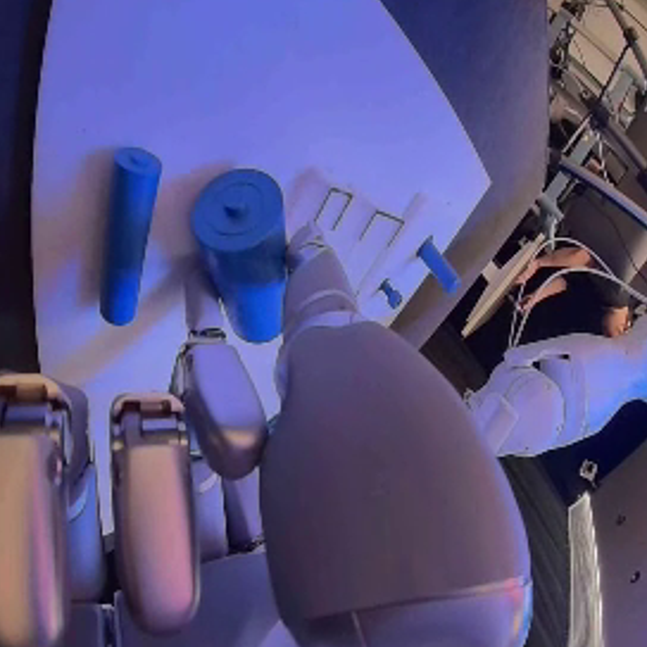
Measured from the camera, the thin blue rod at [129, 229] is 8.2 centimetres away.
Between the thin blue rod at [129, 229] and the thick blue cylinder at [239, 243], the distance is 3.6 centimetres.
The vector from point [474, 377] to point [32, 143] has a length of 249.2 centimetres.
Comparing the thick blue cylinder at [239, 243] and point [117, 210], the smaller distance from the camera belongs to point [117, 210].
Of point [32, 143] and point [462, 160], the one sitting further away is point [462, 160].
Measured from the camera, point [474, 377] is 222.0 centimetres away.
